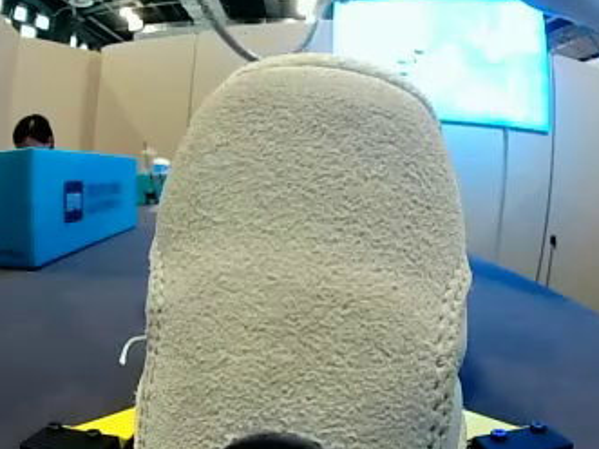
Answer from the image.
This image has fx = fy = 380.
Prompt: What's farther from the viewpoint: the spot at (x=321, y=58) or the spot at (x=20, y=95)? Answer in a sentence.
Response: Of the spot at (x=321, y=58) and the spot at (x=20, y=95), the more distant from the viewpoint is the spot at (x=20, y=95).

Prompt: Can you tell me whether the spot at (x=123, y=4) or the spot at (x=29, y=259) is closer to the camera? Answer in a sentence.
Response: Between the spot at (x=123, y=4) and the spot at (x=29, y=259), the one that comes first in depth is the spot at (x=29, y=259).

Prompt: distance from the spot at (x=522, y=100) to the spot at (x=123, y=4)? Answer in a sentence.
Response: The vector from the spot at (x=522, y=100) to the spot at (x=123, y=4) has a length of 5.604 metres.

